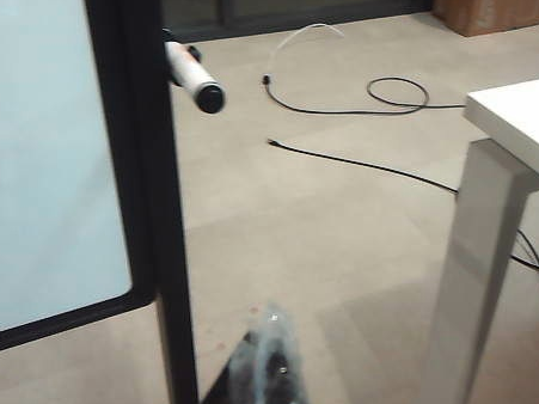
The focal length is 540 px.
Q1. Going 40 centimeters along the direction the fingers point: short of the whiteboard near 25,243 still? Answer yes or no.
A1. No

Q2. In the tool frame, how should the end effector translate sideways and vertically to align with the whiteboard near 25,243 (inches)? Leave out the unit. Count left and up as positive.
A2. [6.5, -5.8]

